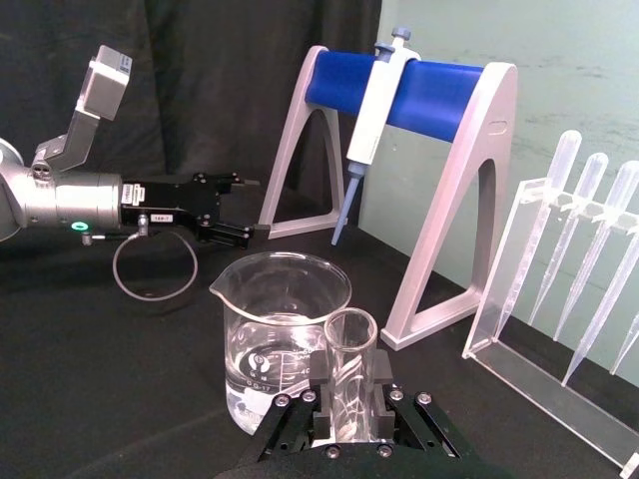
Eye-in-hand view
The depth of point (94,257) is 20 in.
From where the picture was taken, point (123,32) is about 27 in away.
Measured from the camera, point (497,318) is 15 in away.
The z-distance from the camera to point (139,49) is 27 in.
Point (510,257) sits 14 in from the camera.
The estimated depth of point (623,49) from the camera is 22 in.
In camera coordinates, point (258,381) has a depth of 11 in.
